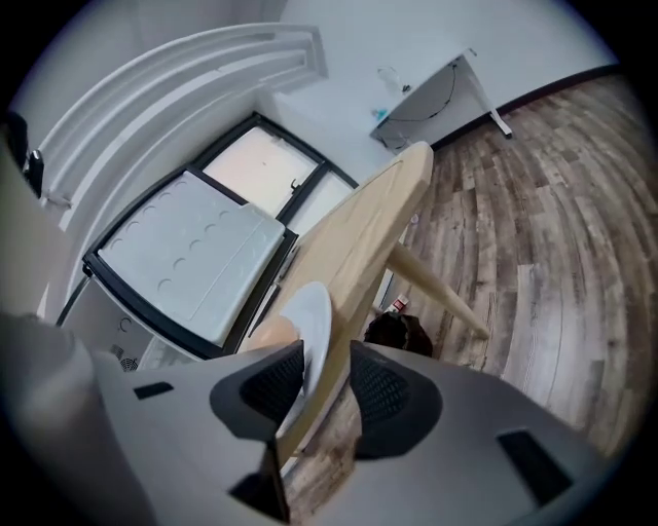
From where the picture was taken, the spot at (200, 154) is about 84.6 cm away.
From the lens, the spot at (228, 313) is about 29.4 cm away.
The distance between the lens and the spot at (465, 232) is 77.7 cm.
